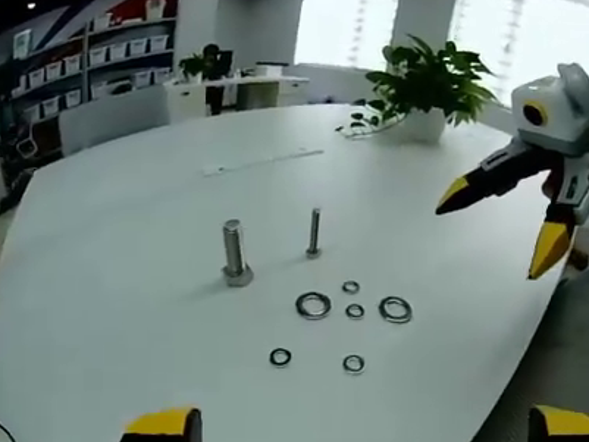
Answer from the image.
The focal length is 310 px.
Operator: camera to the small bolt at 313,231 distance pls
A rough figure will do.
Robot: 35cm, roughly.
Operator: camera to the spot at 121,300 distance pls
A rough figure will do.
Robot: 29cm, roughly.
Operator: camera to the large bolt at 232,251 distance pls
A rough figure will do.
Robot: 30cm, roughly.
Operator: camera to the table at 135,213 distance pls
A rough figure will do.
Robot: 46cm, roughly.
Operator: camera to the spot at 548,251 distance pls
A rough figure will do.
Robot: 18cm, roughly.
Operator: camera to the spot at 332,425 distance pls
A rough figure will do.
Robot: 19cm, roughly.
